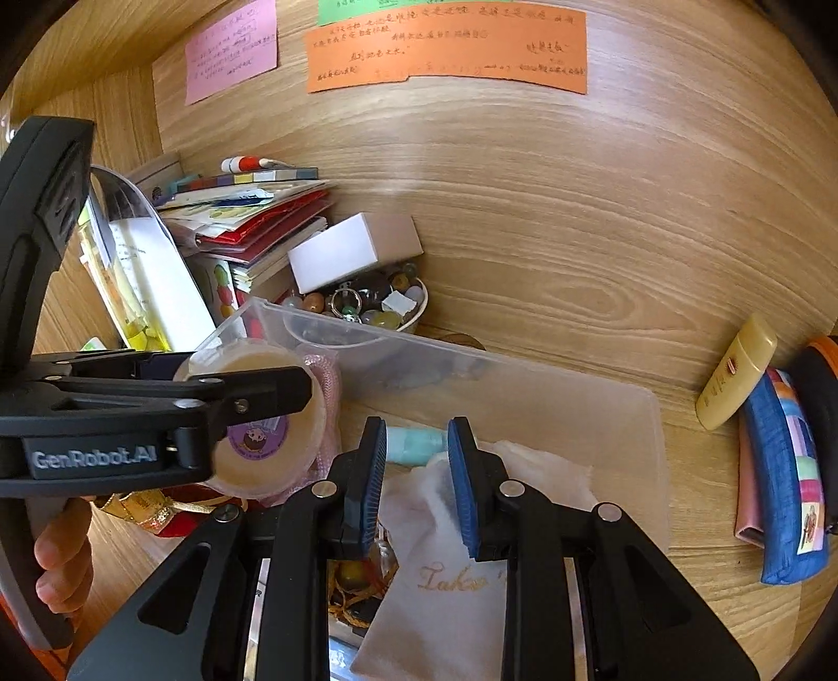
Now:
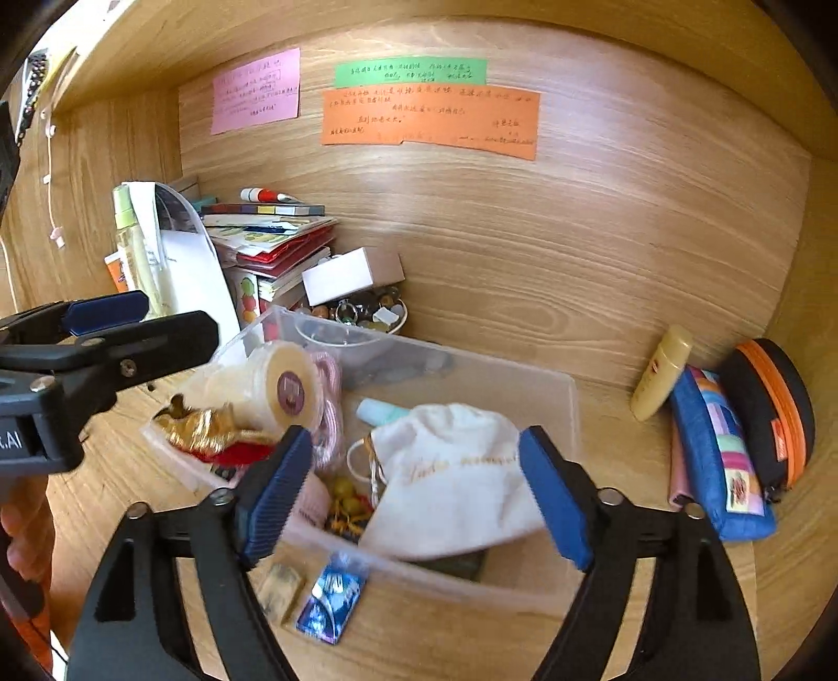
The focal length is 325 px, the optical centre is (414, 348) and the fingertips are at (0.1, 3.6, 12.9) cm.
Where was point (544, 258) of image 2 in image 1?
[601, 222]
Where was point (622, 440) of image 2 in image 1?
[687, 457]
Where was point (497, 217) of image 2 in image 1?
[539, 168]
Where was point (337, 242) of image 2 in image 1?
[336, 210]
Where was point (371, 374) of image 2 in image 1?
[382, 380]
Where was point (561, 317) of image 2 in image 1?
[621, 300]
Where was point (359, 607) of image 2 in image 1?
out of view
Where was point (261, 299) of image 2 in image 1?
[237, 290]
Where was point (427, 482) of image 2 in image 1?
[451, 598]
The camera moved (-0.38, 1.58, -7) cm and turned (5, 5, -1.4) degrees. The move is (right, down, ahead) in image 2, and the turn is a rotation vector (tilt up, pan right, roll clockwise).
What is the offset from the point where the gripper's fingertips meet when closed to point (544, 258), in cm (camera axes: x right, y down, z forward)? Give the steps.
Same point in image 1: (601, 222)
Lens distortion: too large to triangulate
Estimated depth ≈ 26.5 cm
Right of the camera ≈ 11.6 cm
Down from the camera ≈ -8.0 cm
From the fingertips = (right, down, depth) − fingertips = (11.6, -8.0, 26.5) − (0.1, 3.6, 12.9) = (11.5, -11.6, 13.6) cm
Would closing now pinch that exact spot? no
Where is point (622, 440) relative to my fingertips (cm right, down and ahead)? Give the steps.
Same point in image 1: (687, 457)
Lens distortion: too large to triangulate
Estimated depth ≈ 24.4 cm
Right of the camera ≈ 19.1 cm
Down from the camera ≈ 8.5 cm
From the fingertips = (right, down, depth) − fingertips = (19.1, 8.5, 24.4) − (0.1, 3.6, 12.9) = (19.0, 4.9, 11.5) cm
Would closing now pinch that exact spot? no
